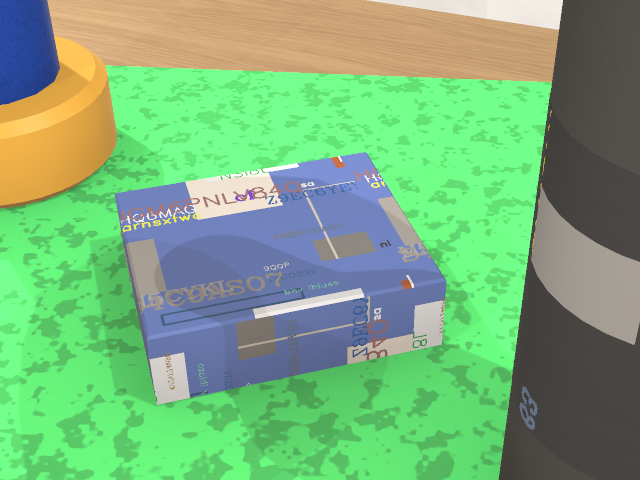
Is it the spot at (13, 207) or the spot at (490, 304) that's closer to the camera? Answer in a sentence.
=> Depth-wise, of the spot at (13, 207) and the spot at (490, 304), the nearer is the spot at (490, 304).
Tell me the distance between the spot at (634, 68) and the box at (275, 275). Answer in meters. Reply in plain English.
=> Straight-line distance, the spot at (634, 68) to the box at (275, 275): 0.150 m.
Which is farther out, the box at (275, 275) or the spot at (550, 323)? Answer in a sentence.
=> Of the box at (275, 275) and the spot at (550, 323), the one sitting further away is the box at (275, 275).
